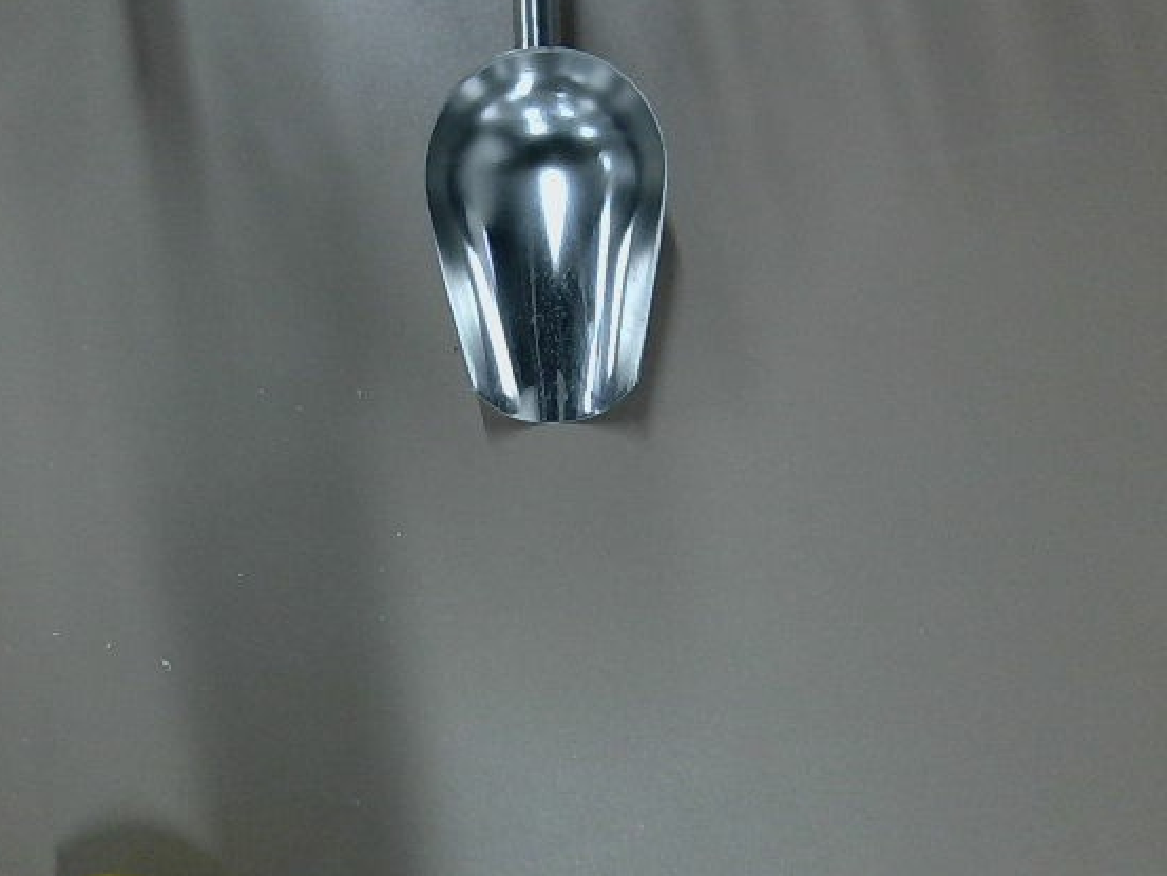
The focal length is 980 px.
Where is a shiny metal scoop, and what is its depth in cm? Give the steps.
Pixel: (545, 161)
Edge pixels: (427, 167), (663, 167)
Apparent span = 663 - 427 = 236 px
True span: about 9.4 cm
Depth = focal length * true span / apparent span = 980 * 9.4 / 236 = 39.0 cm
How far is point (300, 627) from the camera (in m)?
0.417
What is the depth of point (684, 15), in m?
0.428
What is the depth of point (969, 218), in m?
0.412
